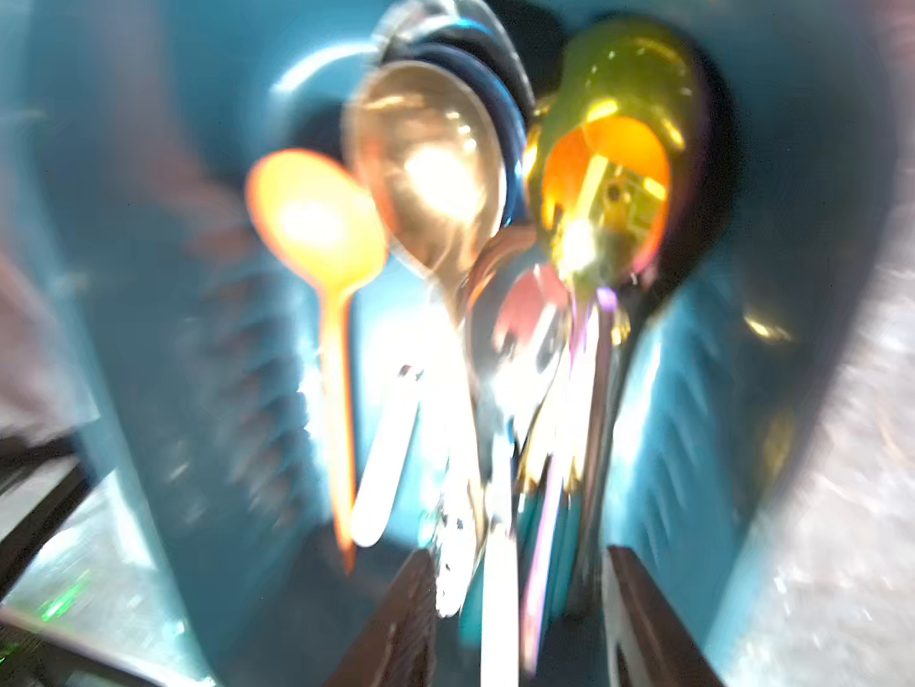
Projected onto the approach axis, the distance from the fingertips to the orange spoon at x=319, y=227 comes to 68 mm.
Aiming the tool tip at the orange spoon at x=319, y=227 without moving forward requires 62 mm left and 55 mm up.
